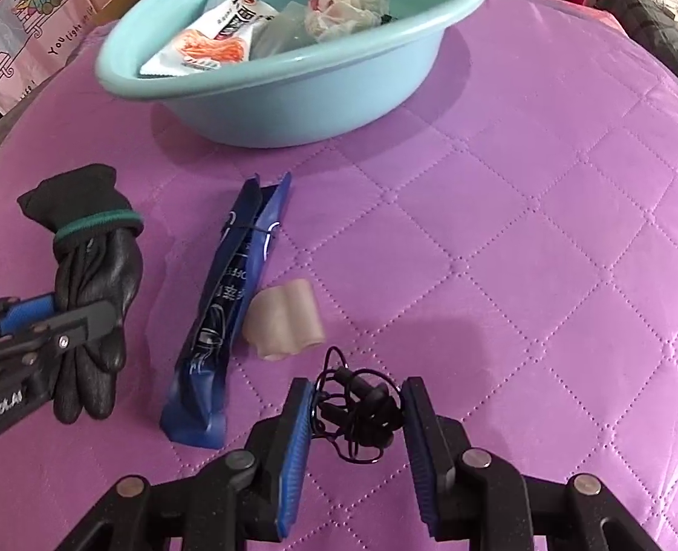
At which pixel can you see the earphones, and how far away, in m? (359, 406), 0.11 m
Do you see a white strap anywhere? no
From where this photo was taken, how far away is point (470, 210) in m? Roughly is fine. 0.20
